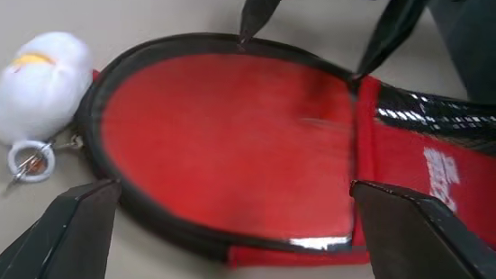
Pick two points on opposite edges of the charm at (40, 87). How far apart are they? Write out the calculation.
Physical span ≈ 8.3 cm
Edges: (25, 181), (50, 32)
Apparent span = √((50 - 25)² + (181 - 32)²) = 151 px
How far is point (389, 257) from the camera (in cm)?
8.3
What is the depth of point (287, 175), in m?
0.182
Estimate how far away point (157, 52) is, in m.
0.234
